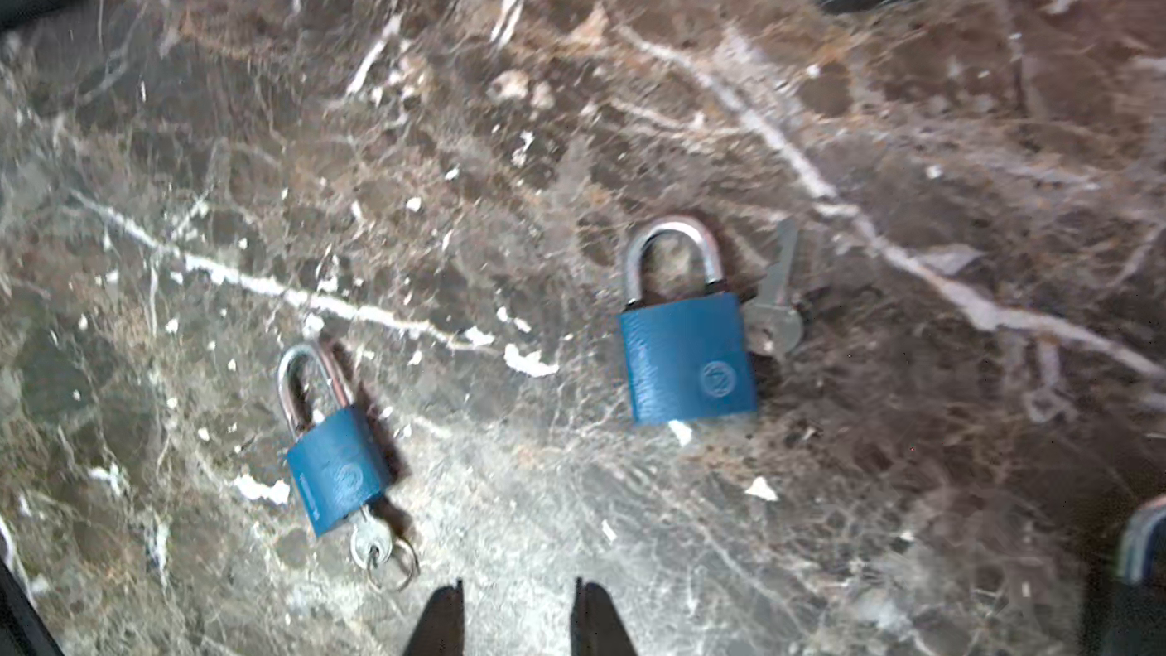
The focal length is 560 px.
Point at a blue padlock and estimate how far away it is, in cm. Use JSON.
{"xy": [692, 379], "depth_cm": 17.0}
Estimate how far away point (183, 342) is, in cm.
27.4
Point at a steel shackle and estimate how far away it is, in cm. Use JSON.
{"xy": [1156, 511], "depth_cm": 13.6}
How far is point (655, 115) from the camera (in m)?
0.198
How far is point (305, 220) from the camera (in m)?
0.253
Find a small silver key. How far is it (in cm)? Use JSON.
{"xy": [769, 311], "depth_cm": 17.6}
